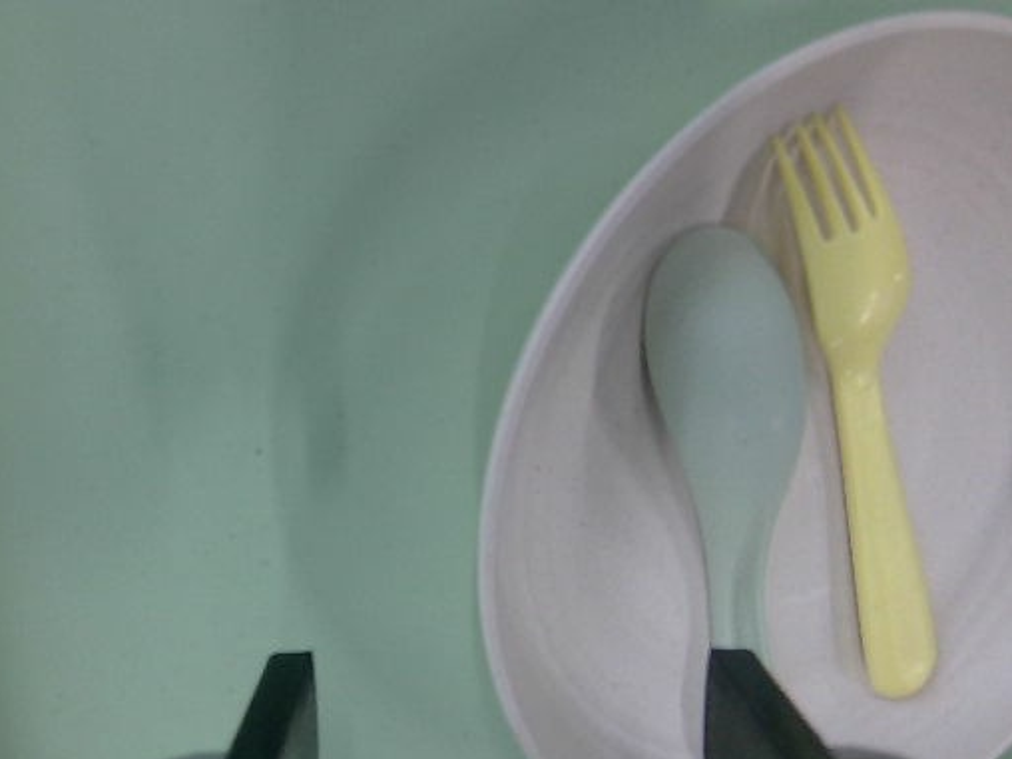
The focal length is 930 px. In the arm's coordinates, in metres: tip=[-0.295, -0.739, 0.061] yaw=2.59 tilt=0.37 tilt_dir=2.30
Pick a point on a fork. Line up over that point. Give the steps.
Fork: pixel (851, 240)
Going straight down, the gripper lands at: (421, 587)
Gap right in the picture ≈ 0.087 m
Gap up in the picture ≈ 0.072 m
Picture right, in the arm's axes = (cos(yaw), sin(yaw)) = (cos(2.59), sin(2.59)) = (-0.852, 0.524)
Picture up, in the arm's axes = (-sin(yaw), cos(yaw)) = (-0.524, -0.852)
Move = gap right × picture right + gap up × picture up = 0.087 × (-0.852, 0.524) + 0.072 × (-0.524, -0.852) = (-0.112, -0.016) m
Goal = tip + move = (-0.295, -0.739) + (-0.112, -0.016) = (-0.407, -0.755) m
Length of the move = √((-0.112)² + (-0.016)²) = 0.113 m
Lined up already (within 0.02 m)? 0.113 ≥ 0.02, so no
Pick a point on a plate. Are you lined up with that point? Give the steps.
Plate: pixel (594, 616)
Going straight down, the gripper lands at: (421, 587)
Gap right in the picture ≈ 0.043 m
Gap up in the picture ≈ -0.014 m
Picture right, in the arm's axes = (cos(yaw), sin(yaw)) = (cos(2.59), sin(2.59)) = (-0.852, 0.524)
Picture up, in the arm's axes = (-sin(yaw), cos(yaw)) = (-0.524, -0.852)
Move = gap right × picture right + gap up × picture up = 0.043 × (-0.852, 0.524) + (-0.014) × (-0.524, -0.852) = (-0.029, 0.034) m
Goal = tip + move = (-0.295, -0.739) + (-0.029, 0.034) = (-0.324, -0.705) m
Length of the move = √((-0.029)² + 0.034²) = 0.045 m
Lined up (within 0.02 m)? 0.045 ≥ 0.02, so no
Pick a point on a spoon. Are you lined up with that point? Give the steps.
Spoon: pixel (722, 333)
Going straight down, the gripper lands at: (421, 587)
Gap right in the picture ≈ 0.059 m
Gap up in the picture ≈ 0.054 m
Picture right, in the arm's axes = (cos(yaw), sin(yaw)) = (cos(2.59), sin(2.59)) = (-0.852, 0.524)
Picture up, in the arm's axes = (-sin(yaw), cos(yaw)) = (-0.524, -0.852)
Move = gap right × picture right + gap up × picture up = 0.059 × (-0.852, 0.524) + 0.054 × (-0.524, -0.852) = (-0.079, -0.015) m
Goal = tip + move = (-0.295, -0.739) + (-0.079, -0.015) = (-0.374, -0.754) m
Length of the move = √((-0.079)² + (-0.015)²) = 0.080 m
Lined up (within 0.02 m)? 0.080 ≥ 0.02, so no
